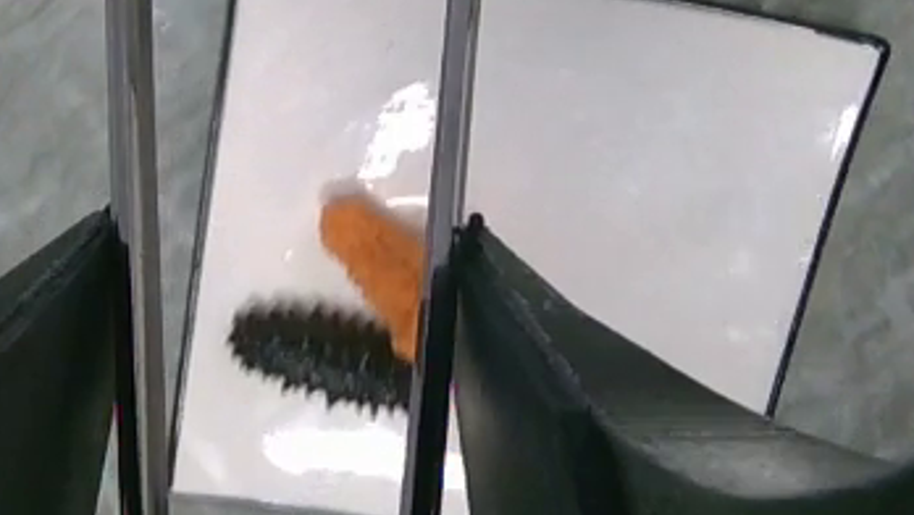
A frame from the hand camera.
What is the Euclidean distance from the gripper fingertips to the white plate at pixel 663,143, in centimeters? Round it.
Roughly 24 cm.
